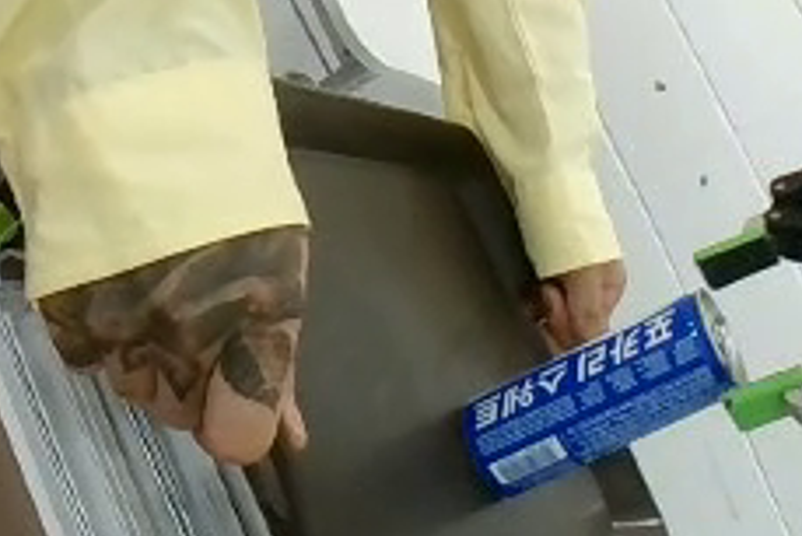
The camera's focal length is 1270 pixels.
Determine whether the can seen at (590,394) is narrower than 0.1 m. Return a boolean.
Answer: True
How big is the can seen at (590,394) along its longest side? Measure in meters.
Answer: close to 0.136 m
What's the length of the vector from the can seen at (590,394) to the tray seen at (372,492)? Measure in meters.
Answer: They're about 0.121 m apart.
